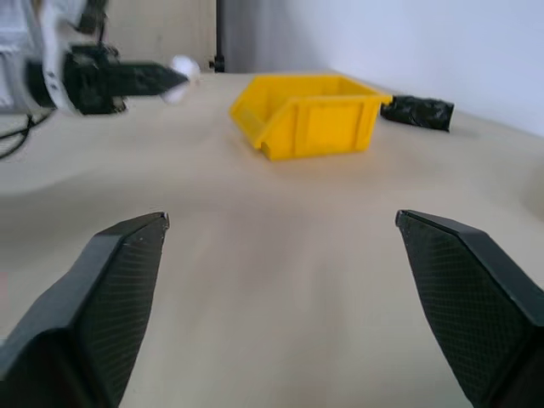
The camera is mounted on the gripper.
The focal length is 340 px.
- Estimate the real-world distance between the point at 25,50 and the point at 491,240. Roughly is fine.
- 33 cm
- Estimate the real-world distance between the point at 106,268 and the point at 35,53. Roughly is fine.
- 28 cm
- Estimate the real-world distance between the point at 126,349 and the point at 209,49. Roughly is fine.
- 113 cm
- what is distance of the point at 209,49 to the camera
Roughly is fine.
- 106 cm
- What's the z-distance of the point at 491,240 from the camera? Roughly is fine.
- 7 cm
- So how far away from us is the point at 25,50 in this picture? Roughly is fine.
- 26 cm
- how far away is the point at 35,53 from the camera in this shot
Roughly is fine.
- 26 cm
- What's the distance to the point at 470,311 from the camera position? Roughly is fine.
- 7 cm
